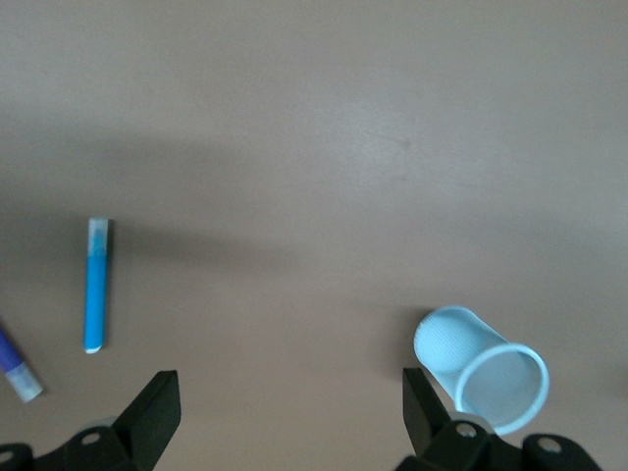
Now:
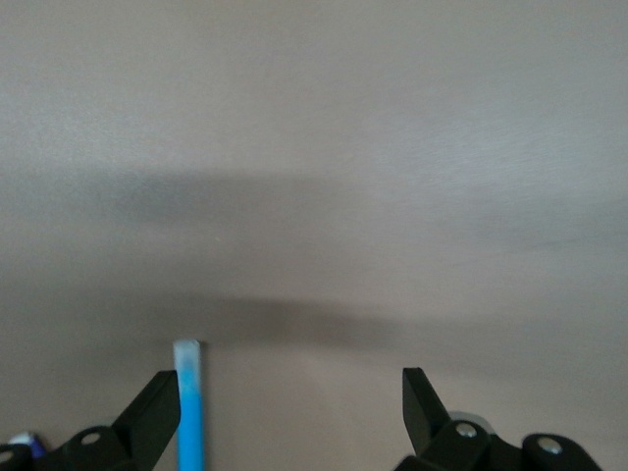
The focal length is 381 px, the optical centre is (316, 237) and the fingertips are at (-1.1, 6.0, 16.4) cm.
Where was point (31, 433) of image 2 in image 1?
out of view
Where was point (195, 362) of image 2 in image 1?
[105, 232]
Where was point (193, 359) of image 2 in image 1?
[103, 230]
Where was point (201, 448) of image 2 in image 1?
[104, 296]
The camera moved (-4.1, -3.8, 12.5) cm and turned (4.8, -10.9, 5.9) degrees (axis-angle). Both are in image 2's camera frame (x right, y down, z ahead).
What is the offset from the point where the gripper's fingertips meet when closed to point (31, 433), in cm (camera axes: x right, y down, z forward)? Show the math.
Same point in image 1: out of view, so can't triangulate
Depth by eye ≈ 26.1 cm
Right of the camera ≈ -19.7 cm
Down from the camera ≈ 13.6 cm
From the fingertips = (right, down, depth) - fingertips = (-19.7, 13.6, 26.1) - (-1.1, 6.0, 16.4) = (-18.6, 7.6, 9.7) cm
Would the fingertips close on that exact spot? no
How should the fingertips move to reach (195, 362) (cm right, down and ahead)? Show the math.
Same point in image 1: (105, 232)
Lens distortion: small
Corrected for the turn = (105, 232) rotated by (-4.8, 10.9, -5.9) degrees = (193, 280)
Parallax in y = 280 - 362 = -82 px
Pixels from centre = 280 - 237 = 43 px
Depth = (focal length * move down - pixels from centre * move ahead) / parallax = (381 * (-3.8) - 43 * 12.5) / (-82) = (-1447.8 - 537.5) / (-82) = -1985.3 / (-82) = 24.2 cm
Right of the camera = (x - centre x) * depth / focal length = (195 - 316) * 24.2 / 381 = -7.7 cm
Down from the camera = (y - centre y) * depth / focal length = (362 - 237) * 24.2 / 381 = 7.9 cm
From the fingertips = (right, down, depth) - fingertips = (-7.7, 7.9, 24.2) - (-1.1, 6.0, 16.4) = (-6.6, 1.9, 7.8) cm
Would the fingertips close on that exact spot? no
